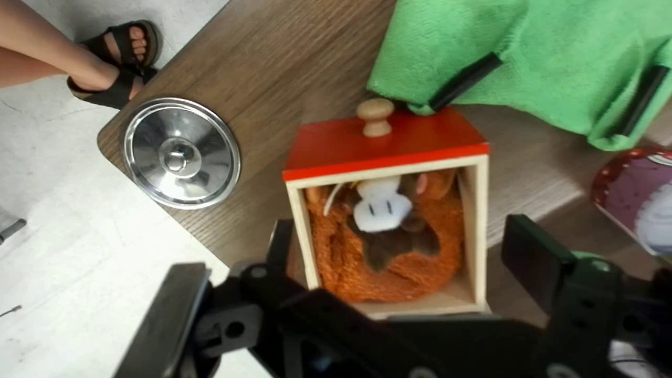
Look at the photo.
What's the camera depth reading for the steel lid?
12.3 inches
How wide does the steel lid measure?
3.8 inches
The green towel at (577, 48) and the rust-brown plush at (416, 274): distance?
7.3 inches
